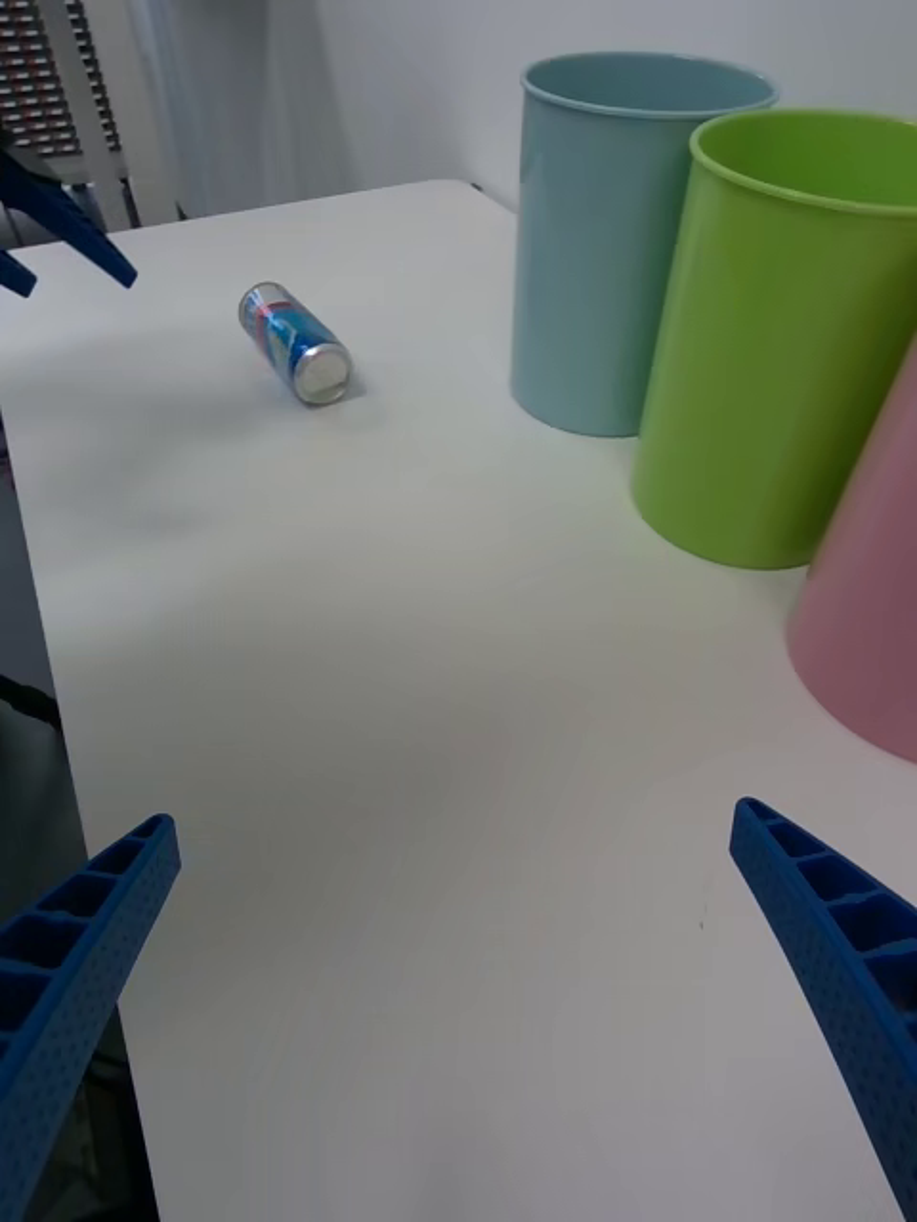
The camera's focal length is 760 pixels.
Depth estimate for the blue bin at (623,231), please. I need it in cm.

46.0 centimetres

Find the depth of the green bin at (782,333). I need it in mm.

371 millimetres

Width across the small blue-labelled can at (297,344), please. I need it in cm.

5.2 centimetres

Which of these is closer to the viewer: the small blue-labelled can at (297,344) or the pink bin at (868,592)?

the pink bin

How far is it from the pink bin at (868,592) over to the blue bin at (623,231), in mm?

265 millimetres

